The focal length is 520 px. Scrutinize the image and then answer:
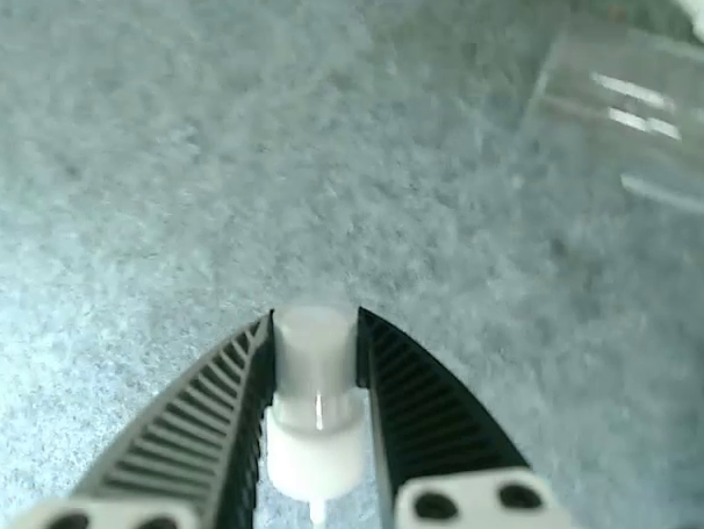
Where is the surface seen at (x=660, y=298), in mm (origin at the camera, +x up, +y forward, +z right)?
(-13, 211, 123)

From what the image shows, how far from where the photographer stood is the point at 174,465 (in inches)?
3.29

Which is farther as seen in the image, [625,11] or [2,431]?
[2,431]

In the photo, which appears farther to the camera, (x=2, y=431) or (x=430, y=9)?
(x=2, y=431)

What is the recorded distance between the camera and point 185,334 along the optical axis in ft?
0.917

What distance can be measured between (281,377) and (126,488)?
5.2cm

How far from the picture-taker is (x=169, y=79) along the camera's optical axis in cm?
25.5

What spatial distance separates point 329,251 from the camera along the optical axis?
247 mm

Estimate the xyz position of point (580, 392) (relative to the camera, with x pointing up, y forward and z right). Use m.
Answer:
(-0.055, 0.225, 0.097)

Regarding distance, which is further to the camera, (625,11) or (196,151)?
(196,151)

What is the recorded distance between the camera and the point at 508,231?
0.729 ft

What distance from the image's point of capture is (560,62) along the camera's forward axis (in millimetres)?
205

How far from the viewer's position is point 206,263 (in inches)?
10.55

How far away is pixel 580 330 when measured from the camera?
0.221 metres

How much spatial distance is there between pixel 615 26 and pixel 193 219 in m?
0.202

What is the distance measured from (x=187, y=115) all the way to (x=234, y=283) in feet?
0.279

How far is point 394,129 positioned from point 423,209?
0.037m
